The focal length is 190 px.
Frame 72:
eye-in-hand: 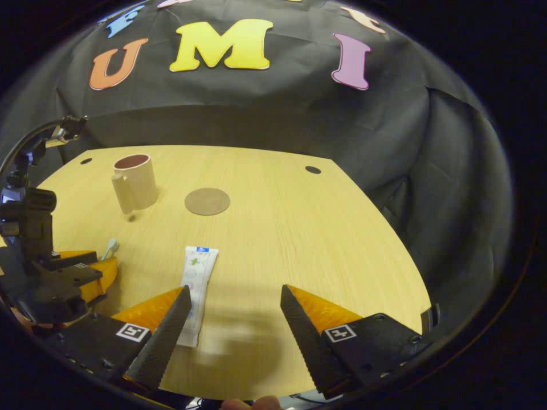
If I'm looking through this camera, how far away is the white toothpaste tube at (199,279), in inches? 8.2 inches
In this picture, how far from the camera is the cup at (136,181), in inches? 10.9 inches
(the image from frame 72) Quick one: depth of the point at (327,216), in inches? 15.9 inches
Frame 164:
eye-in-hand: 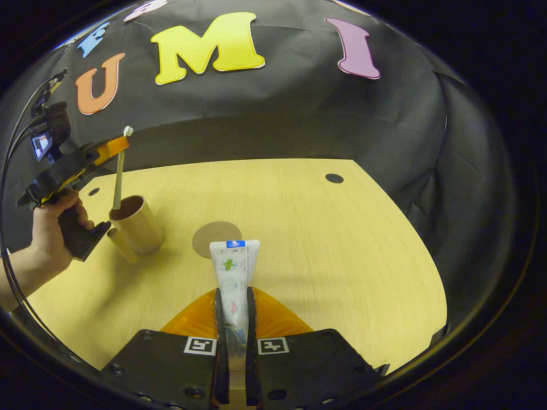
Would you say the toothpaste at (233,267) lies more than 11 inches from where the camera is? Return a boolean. false
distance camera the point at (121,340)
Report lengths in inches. 5.3 inches
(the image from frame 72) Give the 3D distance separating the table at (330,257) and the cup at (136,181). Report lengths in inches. 15.1 inches
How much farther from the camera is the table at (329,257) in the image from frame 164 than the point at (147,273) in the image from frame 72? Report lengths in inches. 3.9 inches
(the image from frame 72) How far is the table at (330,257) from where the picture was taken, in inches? 12.0 inches
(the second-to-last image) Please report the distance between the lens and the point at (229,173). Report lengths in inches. 19.4 inches
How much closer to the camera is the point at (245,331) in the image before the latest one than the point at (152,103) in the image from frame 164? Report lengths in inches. 10.9 inches
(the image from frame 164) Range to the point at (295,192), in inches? 18.3 inches
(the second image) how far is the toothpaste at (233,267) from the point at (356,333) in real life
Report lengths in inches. 8.7 inches
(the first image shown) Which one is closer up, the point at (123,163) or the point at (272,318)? the point at (272,318)
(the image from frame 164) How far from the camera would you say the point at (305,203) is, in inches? 16.8 inches
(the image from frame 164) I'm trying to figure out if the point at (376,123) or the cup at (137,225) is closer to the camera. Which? the cup at (137,225)
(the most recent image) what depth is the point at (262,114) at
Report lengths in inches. 20.9 inches
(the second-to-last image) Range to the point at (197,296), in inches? 7.5 inches
